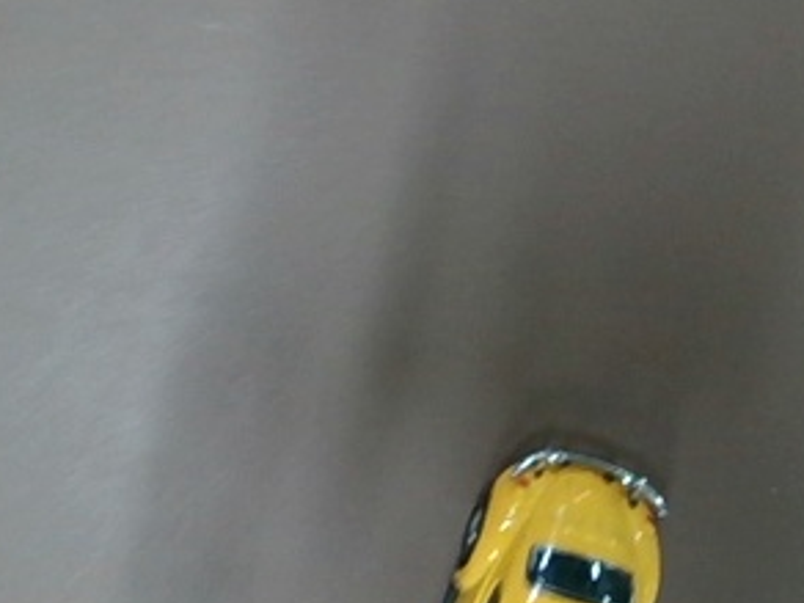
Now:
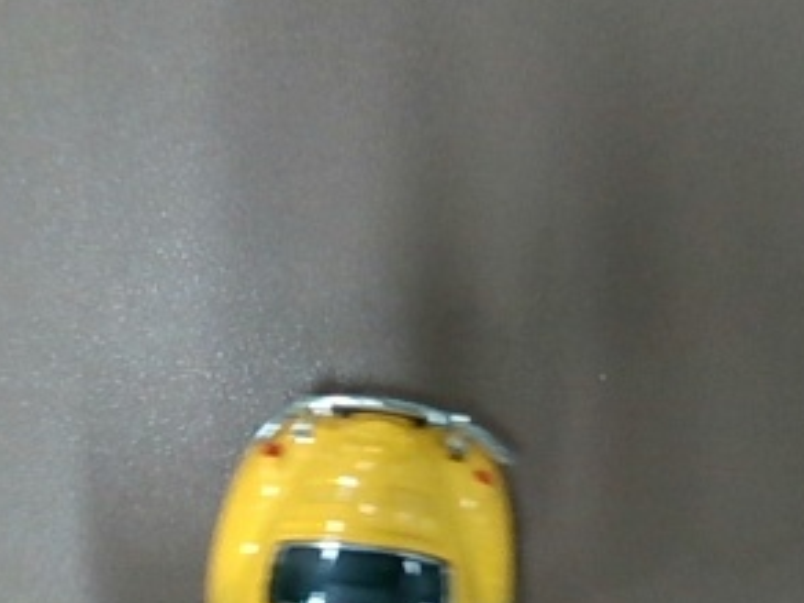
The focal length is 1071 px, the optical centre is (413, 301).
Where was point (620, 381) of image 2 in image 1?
[788, 488]
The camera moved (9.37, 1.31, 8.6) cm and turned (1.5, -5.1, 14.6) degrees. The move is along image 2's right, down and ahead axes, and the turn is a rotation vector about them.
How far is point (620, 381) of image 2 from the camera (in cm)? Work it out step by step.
Same point in image 1: (788, 488)
Lens distortion: small
Corrected for the turn = (788, 488) rotated by (-1.5, 5.1, -14.6) degrees = (940, 407)
Shift in x = 940 - 620 = 320 px
Pixels from centre = 940 - 413 = 527 px
Depth = (focal length * move right - pixels from centre * move ahead) / shift = (1071 * 9.37 - 527 * 8.6) / 320 = (10035.27 - 4532.2) / 320 = 5503.07 / 320 = 17.2 cm
